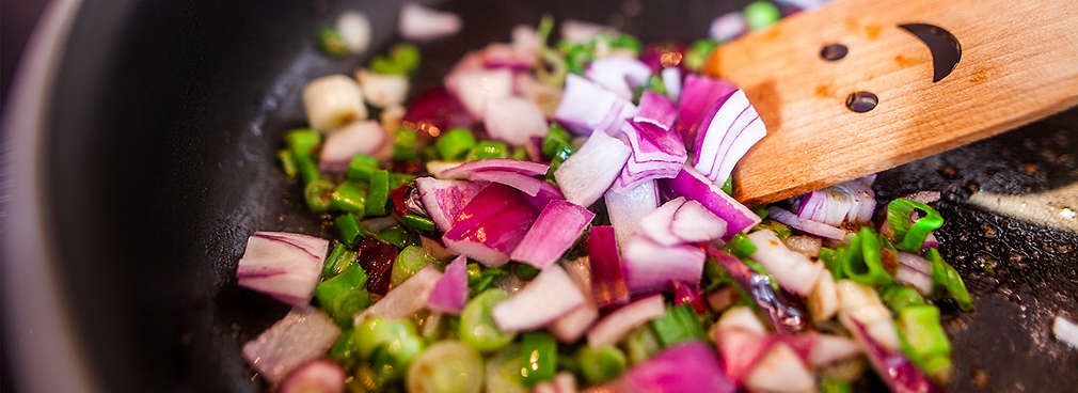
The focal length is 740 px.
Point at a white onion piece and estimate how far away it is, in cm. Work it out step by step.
Pixel: (291, 342)
Edges: (251, 365), (332, 319)
Apparent span = √((332 - 251)² + (365 - 319)²) = 93 px
Real span ≈ 2.6 cm
Distance from the camera = focal length × real span / apparent span = 740 × 2.6 / 93 = 20.7 cm
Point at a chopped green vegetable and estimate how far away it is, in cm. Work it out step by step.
Pixel: (482, 321)
Edges: (481, 351), (486, 291)
Apparent span = √((486 - 481)² + (351 - 291)²) = 60 px
Real span ≈ 1.6 cm
Distance from the camera = focal length × real span / apparent span = 740 × 1.6 / 60 = 19.7 cm
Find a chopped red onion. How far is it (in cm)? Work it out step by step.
Pixel: (497, 167)
Edges: (442, 172), (549, 167)
Apparent span = √((549 - 442)² + (172 - 167)²) = 107 px
Real span ≈ 3.2 cm
Distance from the camera = focal length × real span / apparent span = 740 × 3.2 / 107 = 22.1 cm
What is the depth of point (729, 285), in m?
0.206
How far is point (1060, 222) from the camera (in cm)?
22.8
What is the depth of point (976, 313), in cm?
21.1
